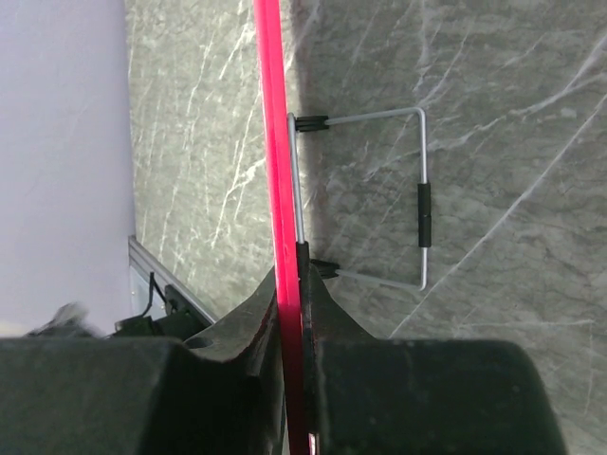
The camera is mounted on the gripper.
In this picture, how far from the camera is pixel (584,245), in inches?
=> It's about 9.2 inches away.
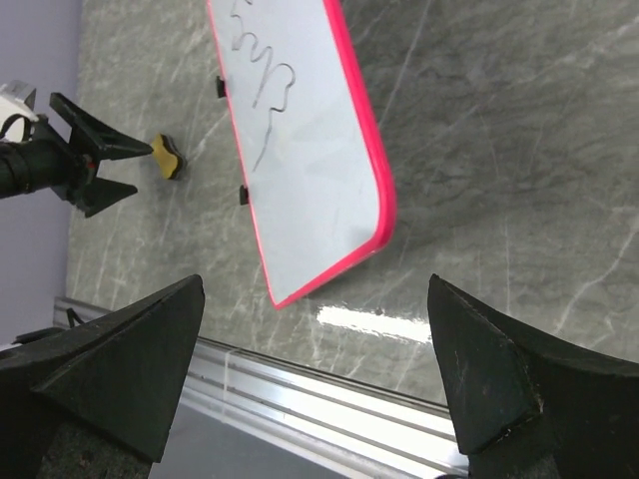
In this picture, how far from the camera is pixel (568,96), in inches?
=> It's about 11.9 inches away.
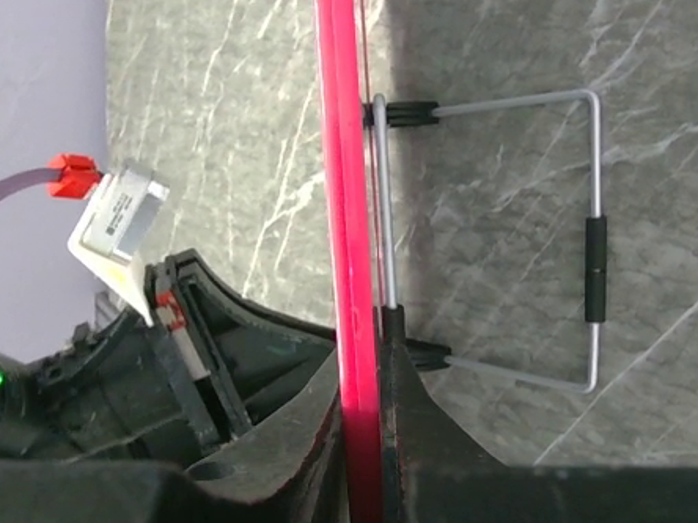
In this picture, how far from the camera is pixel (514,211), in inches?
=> It's about 13.2 inches away.
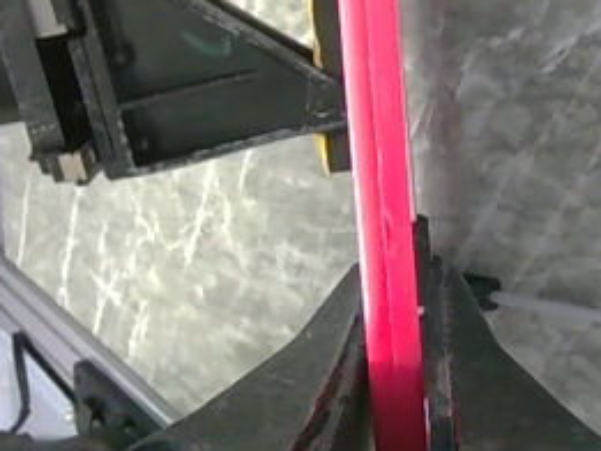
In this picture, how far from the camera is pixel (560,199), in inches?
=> It's about 13.5 inches away.
